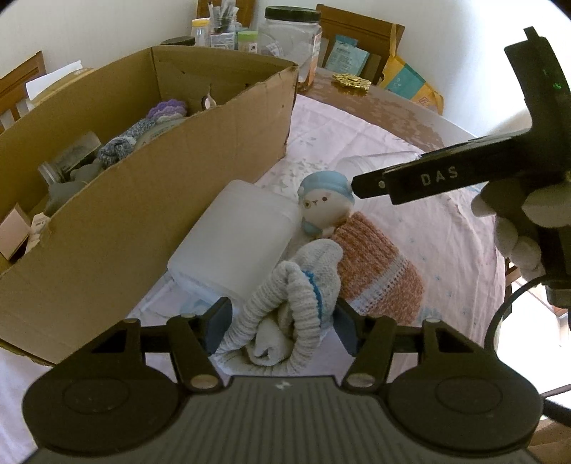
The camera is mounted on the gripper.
Locate a cardboard box with one point.
=> (150, 200)
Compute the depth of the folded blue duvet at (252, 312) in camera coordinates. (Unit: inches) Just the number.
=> folded blue duvet not visible
What's the distance from my viewpoint to the spot at (439, 205), in inches? Just the number.
=> 9.9
